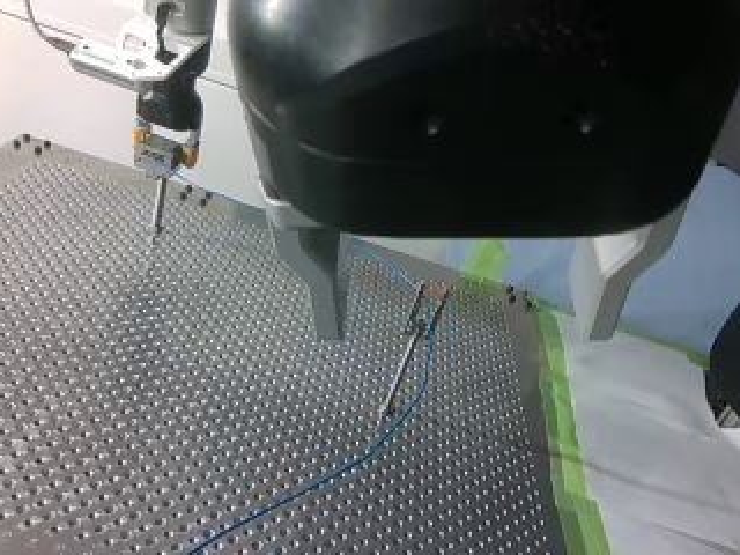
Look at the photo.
What's the length of the vector from the point at (301, 345) to the table at (84, 382)? Measure in inches. Roughly is fine. -> ~10in.
